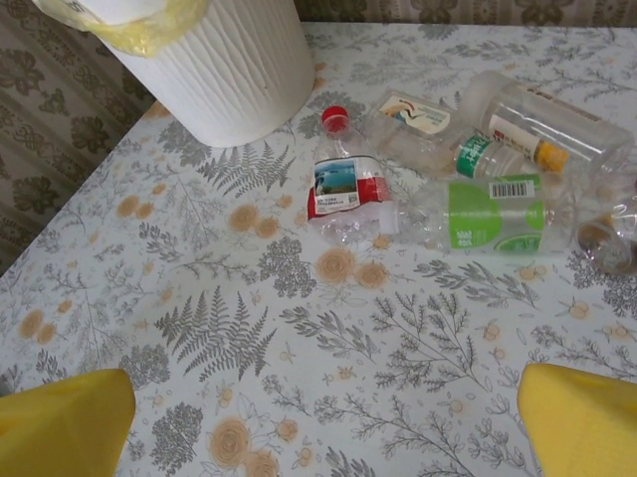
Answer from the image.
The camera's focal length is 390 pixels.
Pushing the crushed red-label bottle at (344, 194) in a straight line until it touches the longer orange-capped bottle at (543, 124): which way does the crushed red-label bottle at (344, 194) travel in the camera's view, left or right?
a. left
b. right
b
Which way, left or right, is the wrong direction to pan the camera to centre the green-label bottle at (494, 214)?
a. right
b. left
b
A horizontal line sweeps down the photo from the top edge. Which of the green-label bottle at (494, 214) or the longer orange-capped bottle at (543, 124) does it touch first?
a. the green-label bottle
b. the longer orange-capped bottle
b
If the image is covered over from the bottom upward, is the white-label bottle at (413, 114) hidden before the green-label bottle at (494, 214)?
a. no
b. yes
a
